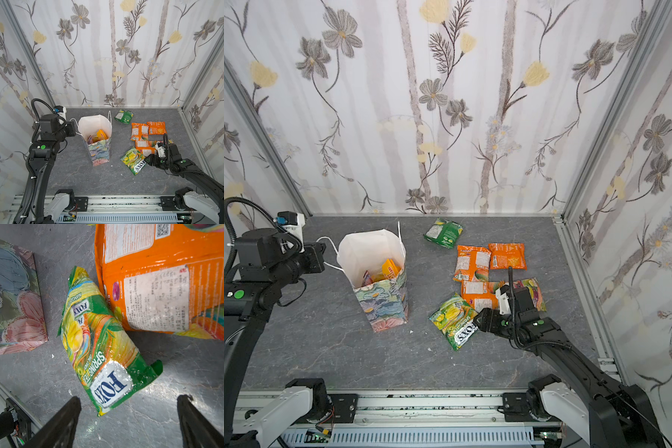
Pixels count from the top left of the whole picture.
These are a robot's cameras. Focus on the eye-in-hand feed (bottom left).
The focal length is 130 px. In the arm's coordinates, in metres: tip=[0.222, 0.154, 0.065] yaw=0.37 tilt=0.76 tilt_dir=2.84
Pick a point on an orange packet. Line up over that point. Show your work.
Orange packet: pixel (176, 282)
Where the gripper would land: (141, 390)
Offset right in the picture: about 0.028 m
Offset up in the picture: about 0.084 m
Picture right, in the arm's axes = (cos(yaw), sin(yaw)) = (cos(0.37), sin(0.37)) = (0.932, 0.362)
Picture up, in the arm's axes = (-sin(yaw), cos(yaw)) = (-0.362, 0.932)
Move = offset right * picture right + offset up * picture up = 0.028 * (0.932, 0.362) + 0.084 * (-0.362, 0.932) = (-0.004, 0.088) m
Goal = tip + move = (0.222, 0.154) + (-0.004, 0.088) = (0.218, 0.242) m
Length of the move = sqrt((-0.004)^2 + 0.088^2) = 0.088 m
Lined up already (within 0.02 m)? 0.088 >= 0.02, so no
